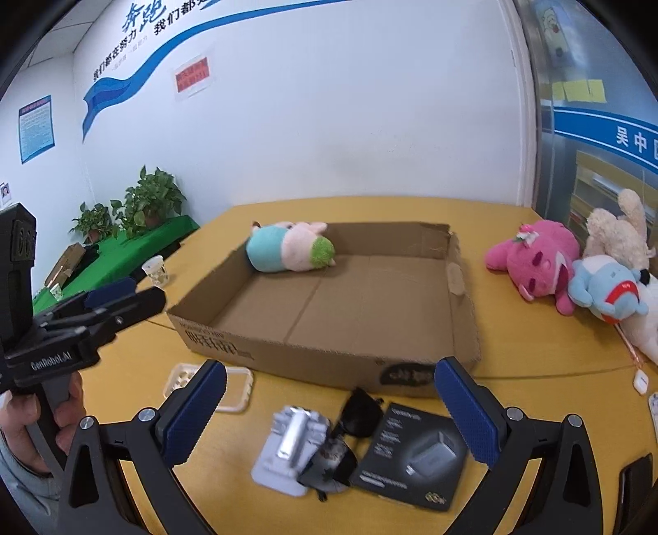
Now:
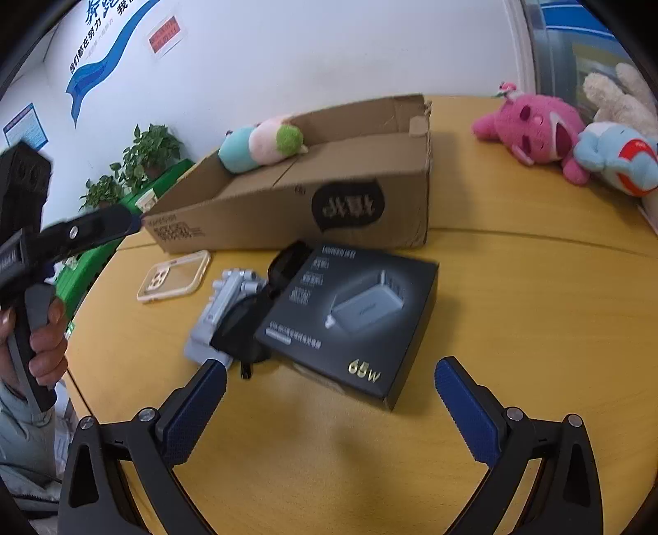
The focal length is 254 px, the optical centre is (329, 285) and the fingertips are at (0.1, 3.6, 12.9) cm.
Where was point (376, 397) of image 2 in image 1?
[440, 510]
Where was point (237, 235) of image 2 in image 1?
[289, 368]
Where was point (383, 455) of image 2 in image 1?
out of view
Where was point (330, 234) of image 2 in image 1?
[388, 387]
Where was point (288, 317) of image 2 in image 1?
[376, 466]
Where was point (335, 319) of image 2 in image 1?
[414, 468]
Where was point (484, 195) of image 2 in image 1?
[495, 340]
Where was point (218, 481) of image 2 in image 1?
out of view
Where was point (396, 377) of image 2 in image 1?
[453, 498]
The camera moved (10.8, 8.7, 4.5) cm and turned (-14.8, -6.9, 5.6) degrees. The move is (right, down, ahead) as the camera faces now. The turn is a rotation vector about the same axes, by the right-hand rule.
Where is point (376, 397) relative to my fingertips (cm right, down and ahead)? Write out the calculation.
In image 1: (440, 510)
Lens distortion: too large to triangulate
Depth ≈ 12.0 cm
Right of the camera ≈ 2.4 cm
Down from the camera ≈ 5.8 cm
Offset = (right, down, depth) - fingertips = (2.4, 5.8, 12.0) - (0.1, 3.6, 12.9) = (2.3, 2.2, -0.9) cm
Between the fingers? maybe
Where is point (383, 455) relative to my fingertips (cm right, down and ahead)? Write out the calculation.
In image 1: out of view, so can't triangulate
Depth ≈ 13.1 cm
Right of the camera ≈ 3.4 cm
Down from the camera ≈ 10.7 cm
Offset = (right, down, depth) - fingertips = (3.4, 10.7, 13.1) - (0.1, 3.6, 12.9) = (3.3, 7.1, 0.2) cm
Between the fingers? no
